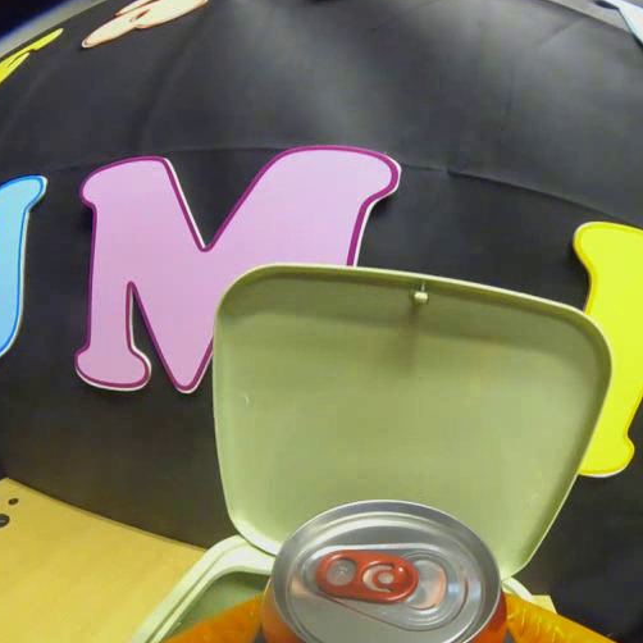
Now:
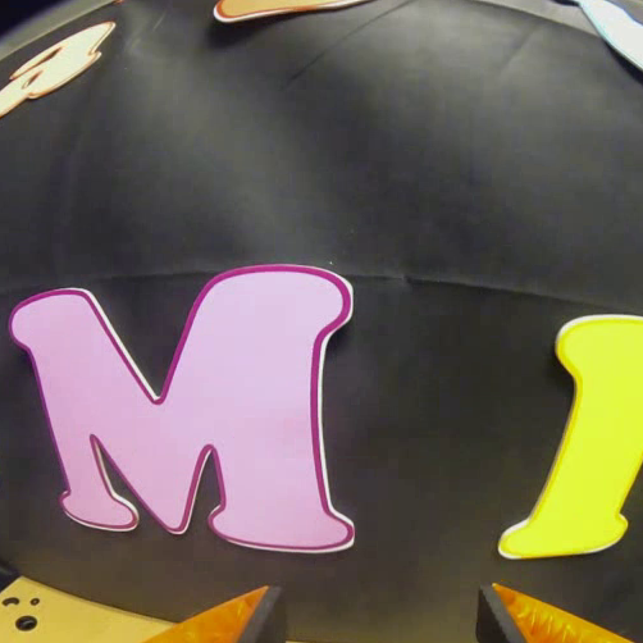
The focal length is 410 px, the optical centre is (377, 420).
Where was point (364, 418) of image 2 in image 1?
hidden
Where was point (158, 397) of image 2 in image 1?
[206, 246]
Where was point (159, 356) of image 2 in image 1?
[216, 213]
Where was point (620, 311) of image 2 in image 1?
[632, 225]
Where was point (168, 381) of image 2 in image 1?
[220, 232]
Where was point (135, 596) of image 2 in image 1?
[120, 486]
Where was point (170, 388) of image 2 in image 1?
[220, 238]
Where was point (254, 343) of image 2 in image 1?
[307, 206]
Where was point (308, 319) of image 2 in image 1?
[358, 187]
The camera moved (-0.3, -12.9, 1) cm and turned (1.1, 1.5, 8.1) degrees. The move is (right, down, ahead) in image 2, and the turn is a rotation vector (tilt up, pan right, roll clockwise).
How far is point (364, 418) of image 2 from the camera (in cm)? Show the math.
Match in image 1: hidden, so can't triangulate
Depth by eye ≈ 33.4 cm
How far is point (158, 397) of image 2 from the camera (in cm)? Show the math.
Match in image 1: (206, 246)
Lens distortion: too large to triangulate
Depth by eye ≈ 32.1 cm
